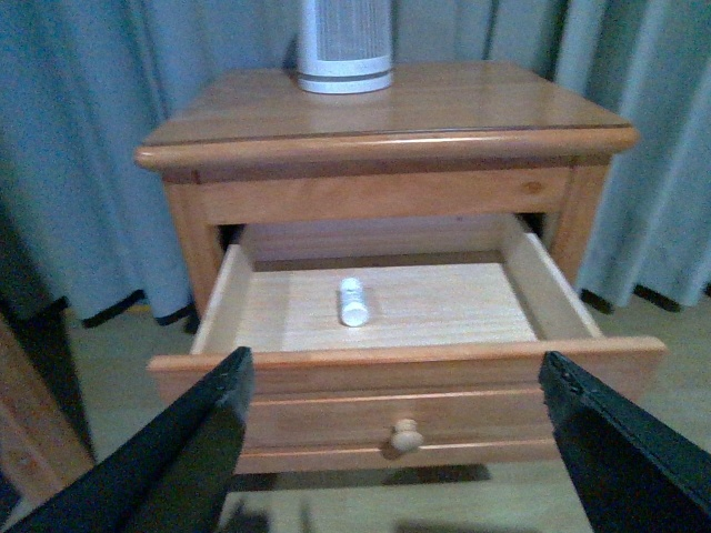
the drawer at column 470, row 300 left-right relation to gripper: Right.
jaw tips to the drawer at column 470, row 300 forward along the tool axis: 349 mm.
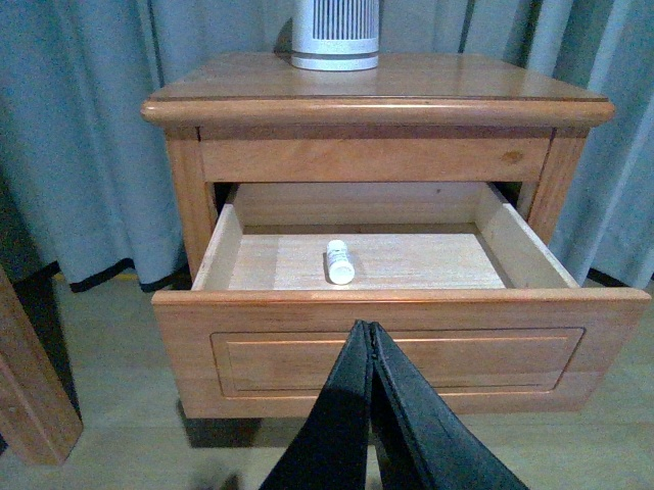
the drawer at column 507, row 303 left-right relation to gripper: Right.
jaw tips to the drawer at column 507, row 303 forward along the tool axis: 157 mm.
